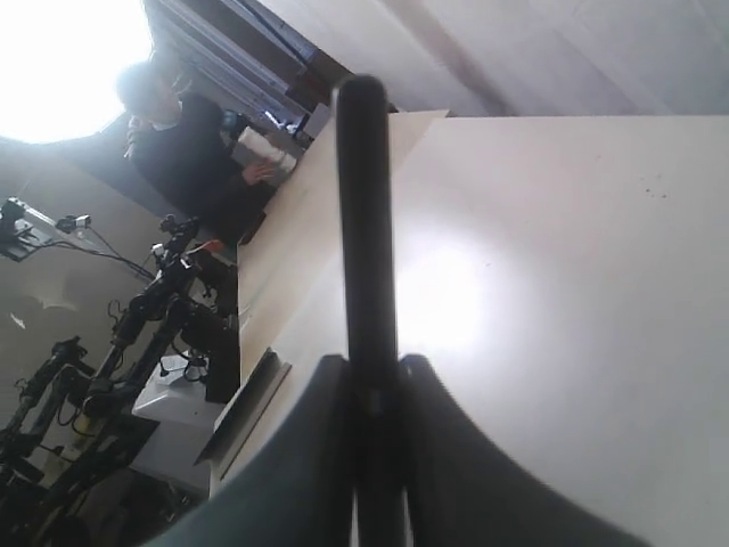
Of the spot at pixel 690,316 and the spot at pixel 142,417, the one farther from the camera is the spot at pixel 142,417.
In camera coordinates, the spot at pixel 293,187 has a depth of 2.34 metres.
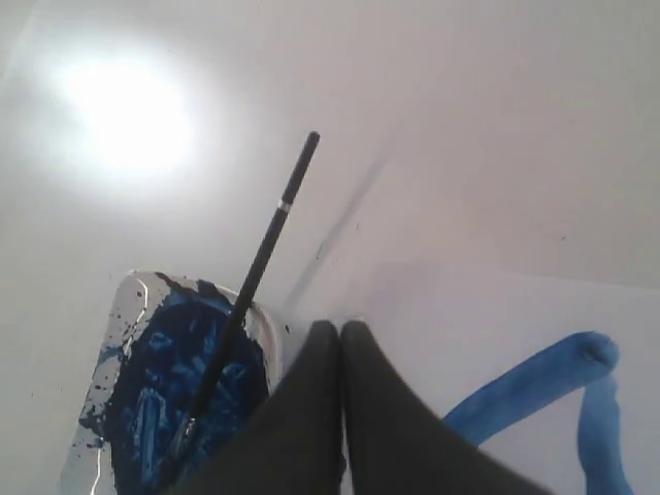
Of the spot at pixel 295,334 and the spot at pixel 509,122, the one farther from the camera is the spot at pixel 295,334.
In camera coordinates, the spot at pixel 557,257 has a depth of 0.29 metres.
